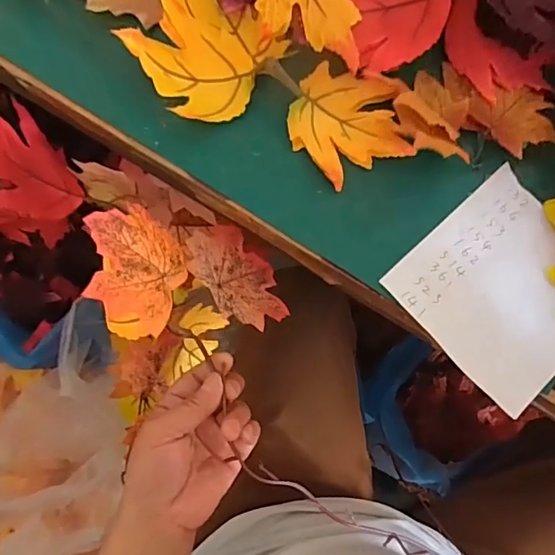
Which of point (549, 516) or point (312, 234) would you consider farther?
point (549, 516)

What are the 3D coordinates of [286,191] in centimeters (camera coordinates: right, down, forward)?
(0.9, -6.0, 37.9)

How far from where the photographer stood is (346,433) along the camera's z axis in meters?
0.539

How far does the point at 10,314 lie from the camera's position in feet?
2.653

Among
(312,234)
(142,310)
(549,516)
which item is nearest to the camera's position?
(142,310)

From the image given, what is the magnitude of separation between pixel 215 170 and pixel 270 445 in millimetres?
282

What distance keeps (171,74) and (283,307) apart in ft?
0.608

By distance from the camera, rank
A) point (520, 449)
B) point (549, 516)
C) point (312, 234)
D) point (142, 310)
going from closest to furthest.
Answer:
point (142, 310) → point (312, 234) → point (549, 516) → point (520, 449)

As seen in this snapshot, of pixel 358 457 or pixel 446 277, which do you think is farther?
pixel 358 457

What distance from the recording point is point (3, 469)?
2.290 feet

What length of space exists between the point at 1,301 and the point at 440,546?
27.93 inches

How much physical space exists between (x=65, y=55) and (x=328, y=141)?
0.196 m

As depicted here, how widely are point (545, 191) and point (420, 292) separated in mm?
138

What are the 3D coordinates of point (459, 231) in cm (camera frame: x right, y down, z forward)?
(13.8, -3.4, 37.5)

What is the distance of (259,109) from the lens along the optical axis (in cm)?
39.3

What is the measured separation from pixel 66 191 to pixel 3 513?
426 mm

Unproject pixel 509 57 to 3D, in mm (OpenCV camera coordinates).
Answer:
(190, -176, 419)

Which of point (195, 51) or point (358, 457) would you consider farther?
point (358, 457)

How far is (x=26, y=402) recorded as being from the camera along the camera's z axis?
2.218ft

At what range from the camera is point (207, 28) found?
0.405m

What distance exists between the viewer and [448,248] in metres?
0.371

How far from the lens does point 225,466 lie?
0.373m

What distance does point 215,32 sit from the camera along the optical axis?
40.7cm
